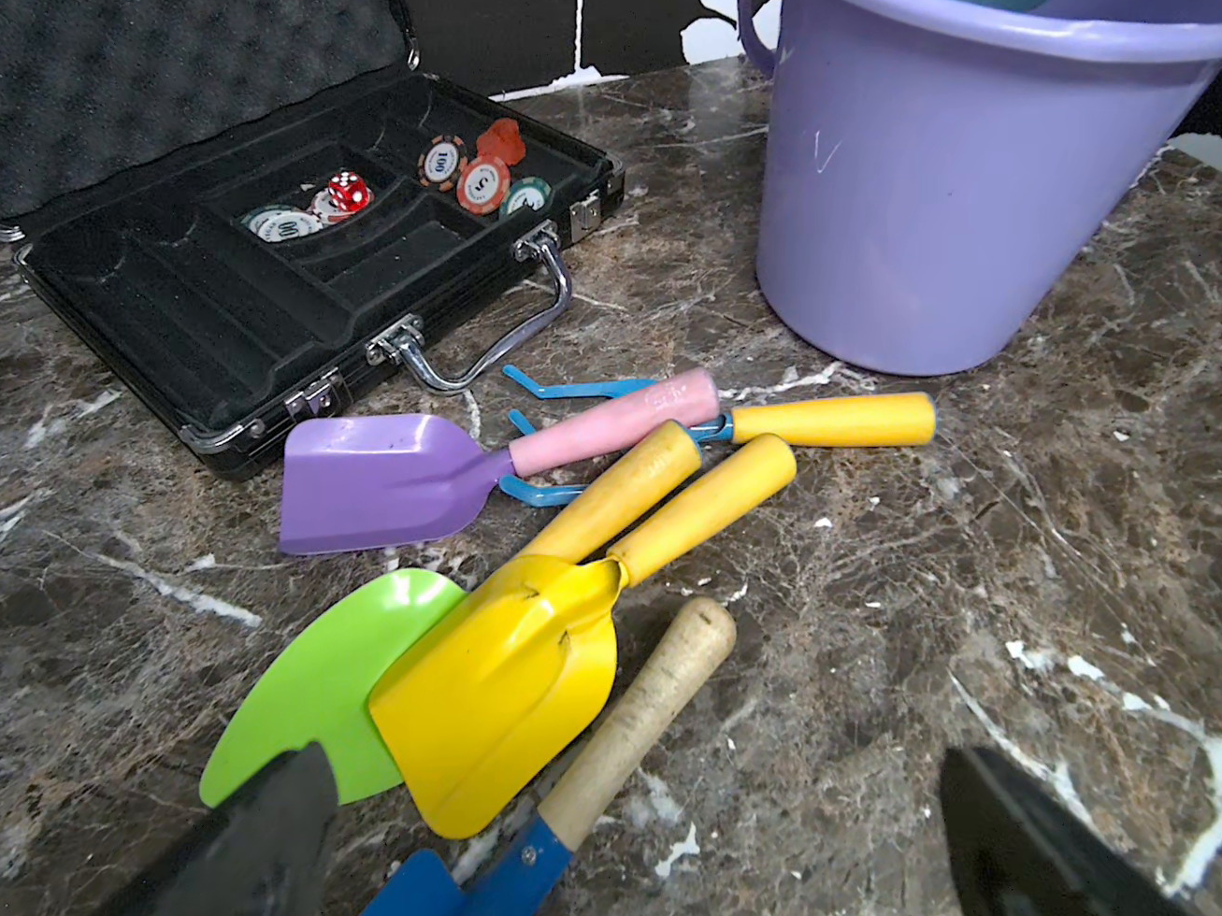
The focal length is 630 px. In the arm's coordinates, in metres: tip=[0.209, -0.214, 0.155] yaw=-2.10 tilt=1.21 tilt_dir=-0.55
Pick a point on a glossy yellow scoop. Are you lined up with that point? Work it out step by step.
Glossy yellow scoop: at (497, 699)
Spot straight below the gripper: (609, 911)
Gap right in the picture ≈ -0.041 m
Gap up in the picture ≈ 0.055 m
Picture right, in the arm's axes = (cos(yaw), sin(yaw)) = (cos(-2.10), sin(-2.10)) = (-0.505, -0.863)
Picture up, in the arm's axes = (-sin(yaw), cos(yaw)) = (0.863, -0.505)
Move = gap right * picture right + gap up * picture up = -0.041 * (-0.505, -0.863) + 0.055 * (0.863, -0.505) = (0.068, 0.008) m
Goal = tip + move = (0.209, -0.214) + (0.068, 0.008) = (0.277, -0.206) m
Distance to move = sqrt(0.068^2 + 0.008^2) = 0.068 m
Lined up (within 0.02 m)? 0.068 >= 0.02, so no
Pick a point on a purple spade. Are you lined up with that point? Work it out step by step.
Purple spade: at (373, 483)
Spot straight below the gripper: (609, 911)
Gap right in the picture ≈ -0.112 m
Gap up in the picture ≈ 0.146 m
Picture right, in the arm's axes = (cos(yaw), sin(yaw)) = (cos(-2.10), sin(-2.10)) = (-0.505, -0.863)
Picture up, in the arm's axes = (-sin(yaw), cos(yaw)) = (0.863, -0.505)
Move = gap right * picture right + gap up * picture up = -0.112 * (-0.505, -0.863) + 0.146 * (0.863, -0.505) = (0.183, 0.023) m
Goal = tip + move = (0.209, -0.214) + (0.183, 0.023) = (0.392, -0.191) m
Distance to move = sqrt(0.183^2 + 0.023^2) = 0.184 m
Lined up (within 0.02 m)? 0.184 >= 0.02, so no
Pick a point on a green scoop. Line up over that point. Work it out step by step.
Green scoop: at (323, 681)
Spot straight below the gripper: (609, 911)
Gap right in the picture ≈ -0.107 m
Gap up in the picture ≈ 0.062 m
Picture right, in the arm's axes = (cos(yaw), sin(yaw)) = (cos(-2.10), sin(-2.10)) = (-0.505, -0.863)
Picture up, in the arm's axes = (-sin(yaw), cos(yaw)) = (0.863, -0.505)
Move = gap right * picture right + gap up * picture up = -0.107 * (-0.505, -0.863) + 0.062 * (0.863, -0.505) = (0.108, 0.061) m
Goal = tip + move = (0.209, -0.214) + (0.108, 0.061) = (0.317, -0.153) m
Distance to move = sqrt(0.108^2 + 0.061^2) = 0.124 m
Lined up to begin with (within 0.02 m)? 0.124 >= 0.02, so no
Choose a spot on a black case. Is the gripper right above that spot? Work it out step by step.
Black case: at (139, 302)
Spot straight below the gripper: (609, 911)
Gap right in the picture ≈ -0.273 m
Gap up in the picture ≈ 0.259 m
Picture right, in the arm's axes = (cos(yaw), sin(yaw)) = (cos(-2.10), sin(-2.10)) = (-0.505, -0.863)
Picture up, in the arm's axes = (-sin(yaw), cos(yaw)) = (0.863, -0.505)
Move = gap right * picture right + gap up * picture up = -0.273 * (-0.505, -0.863) + 0.259 * (0.863, -0.505) = (0.361, 0.105) m
Goal = tip + move = (0.209, -0.214) + (0.361, 0.105) = (0.570, -0.109) m
Distance to move = sqrt(0.361^2 + 0.105^2) = 0.376 m
Lined up (within 0.02 m)? 0.376 >= 0.02, so no
